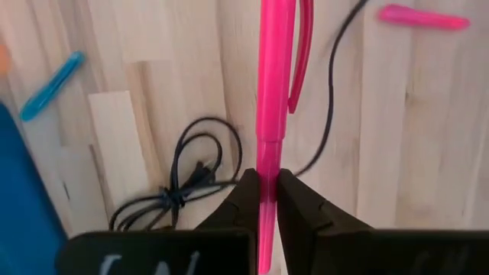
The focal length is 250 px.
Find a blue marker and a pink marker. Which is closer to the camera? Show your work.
Blue marker: pixel (51, 86), depth ≈ 23.4 cm
Pink marker: pixel (272, 91), depth ≈ 8.4 cm
Comparison: 8.4 < 23.4
Closer: pink marker
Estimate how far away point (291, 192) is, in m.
0.081
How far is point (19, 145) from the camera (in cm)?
24.8
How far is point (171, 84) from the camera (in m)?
0.244
